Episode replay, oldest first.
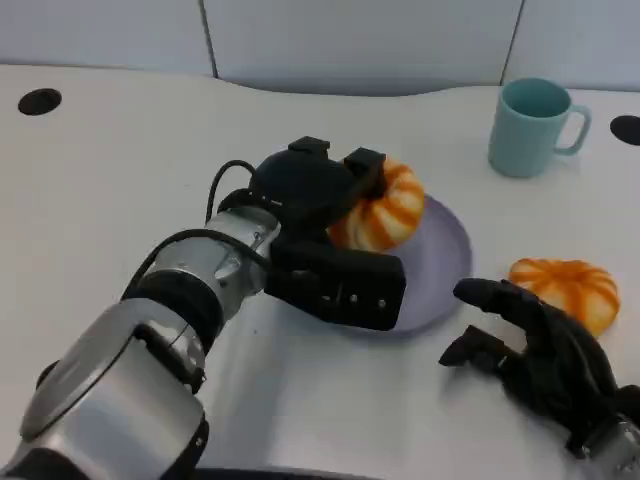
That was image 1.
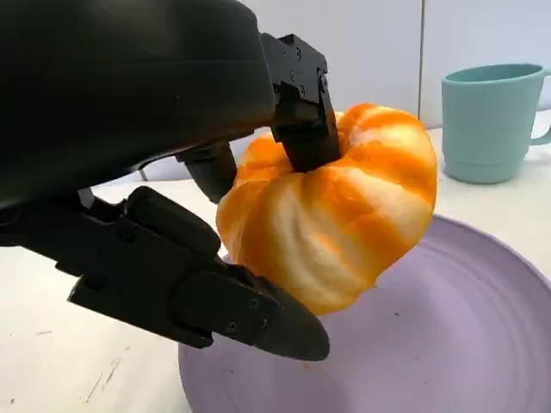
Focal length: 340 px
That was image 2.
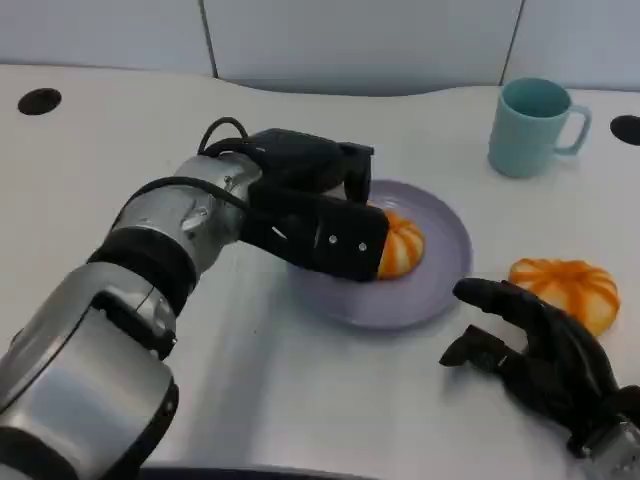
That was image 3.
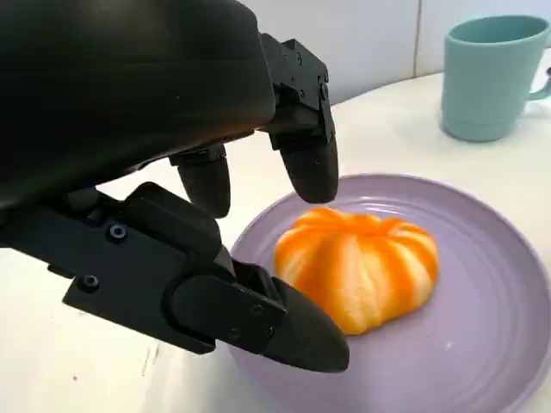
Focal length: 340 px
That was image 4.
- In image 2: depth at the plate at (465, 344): 179 millimeters
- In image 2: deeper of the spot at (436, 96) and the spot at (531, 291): The spot at (436, 96)
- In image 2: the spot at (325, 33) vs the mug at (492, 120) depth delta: 116 millimeters
